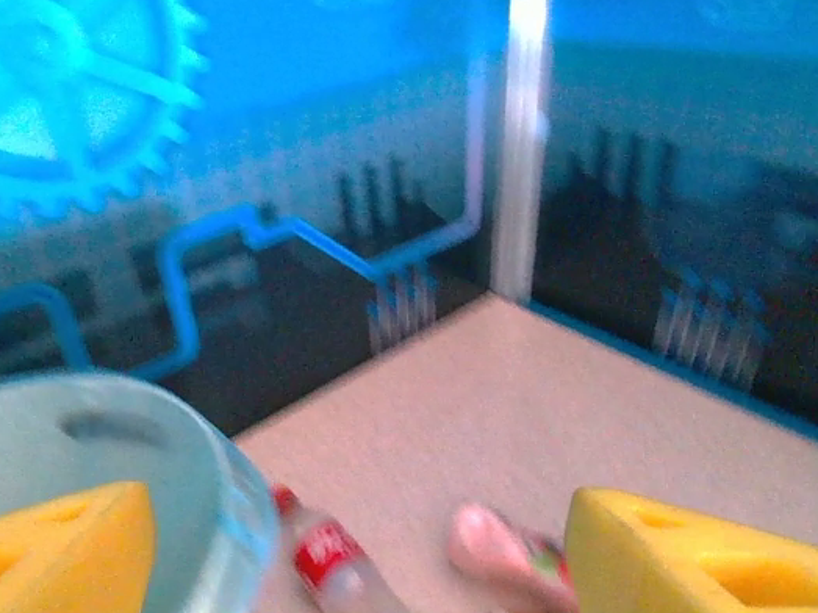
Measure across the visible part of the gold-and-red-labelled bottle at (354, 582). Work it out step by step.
Physical size ≈ 6.0 cm
Edge pixels: (322, 610), (374, 565)
Size in the image = √((374 - 322)² + (610 - 565)²) = 69 px
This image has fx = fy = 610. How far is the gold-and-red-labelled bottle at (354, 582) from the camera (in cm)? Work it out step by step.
Depth = focal length × physical size / size in the image = 610 × 6.0 / 69 = 53.0 cm
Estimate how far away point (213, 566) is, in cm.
28.3
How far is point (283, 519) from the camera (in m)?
0.62
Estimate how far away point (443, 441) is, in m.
0.75
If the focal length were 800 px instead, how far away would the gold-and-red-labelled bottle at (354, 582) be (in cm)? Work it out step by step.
Depth = focal length × physical size / size in the image = 800 × 6.0 / 69 = 69.6 cm
